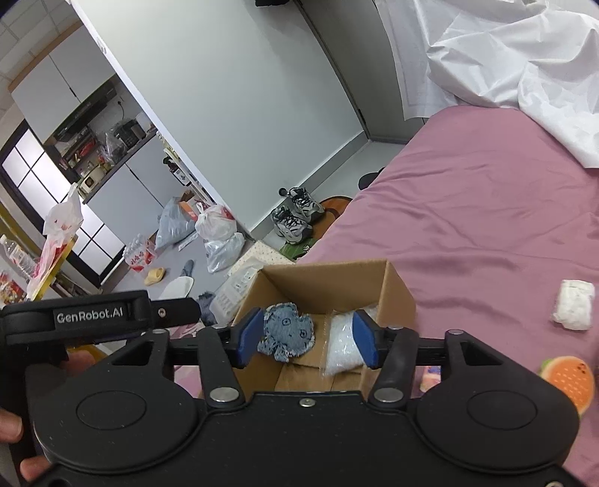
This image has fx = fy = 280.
What is the depth value of the open cardboard box @ <403, 296>, in mm?
Answer:
231
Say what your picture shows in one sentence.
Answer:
It shows a gripper held in front of a small box next to a bed, in a room with a kitchen area in the background.
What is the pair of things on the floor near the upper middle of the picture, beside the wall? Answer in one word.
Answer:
Shoes
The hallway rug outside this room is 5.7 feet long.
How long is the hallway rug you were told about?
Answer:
The hallway rug is 5.7 feet long.
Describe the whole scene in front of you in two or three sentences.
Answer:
My black gripper with blue tips is in front of an open cardboard box holding a blue-grey soft item and a clear plastic bag. To the right is a bed with a pink sheet, with a white bundle and a round orange item on it. In the background are a pale wall, a pair of shoes, plastic bags on the floor and a kitchen area with cabinets.
